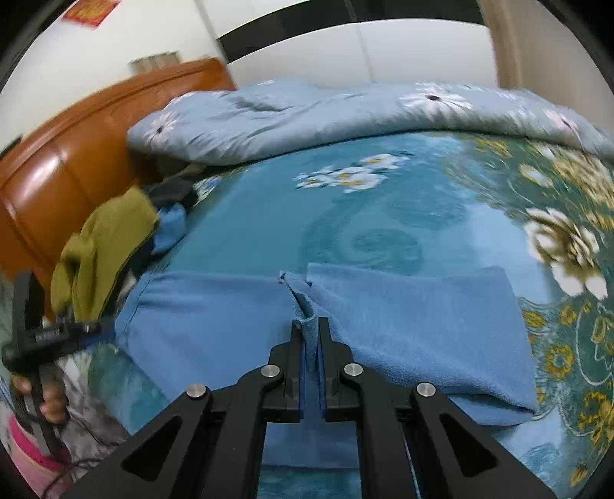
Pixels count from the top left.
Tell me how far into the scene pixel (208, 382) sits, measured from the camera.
18.7 centimetres

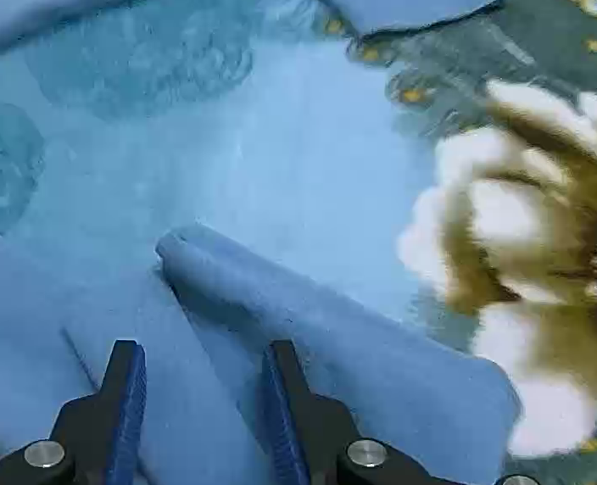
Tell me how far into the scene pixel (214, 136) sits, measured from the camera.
19.2 centimetres

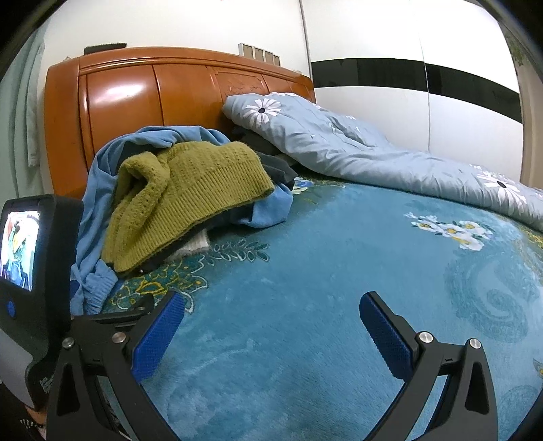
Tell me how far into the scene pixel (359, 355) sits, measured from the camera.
13.9 centimetres

